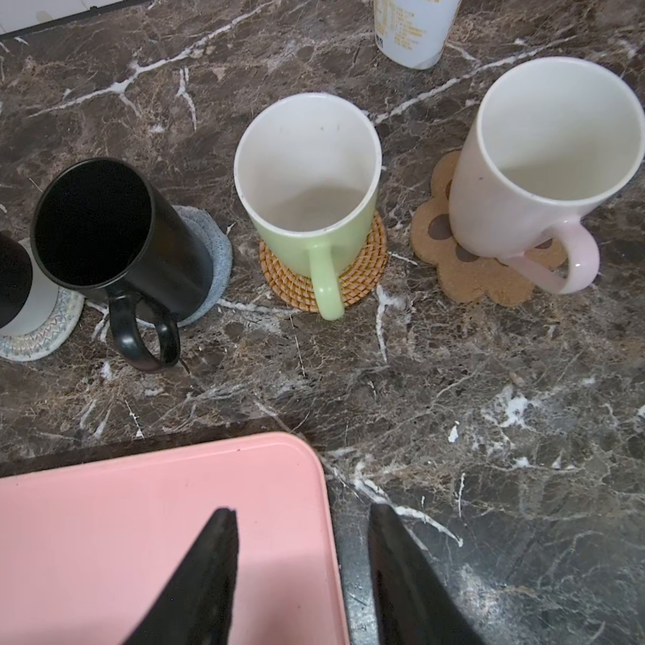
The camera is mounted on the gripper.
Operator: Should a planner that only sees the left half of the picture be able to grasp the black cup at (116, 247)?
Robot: Yes.
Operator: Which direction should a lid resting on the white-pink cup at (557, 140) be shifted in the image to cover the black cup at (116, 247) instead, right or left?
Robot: Left.
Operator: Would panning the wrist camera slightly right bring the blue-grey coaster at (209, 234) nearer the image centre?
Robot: No.
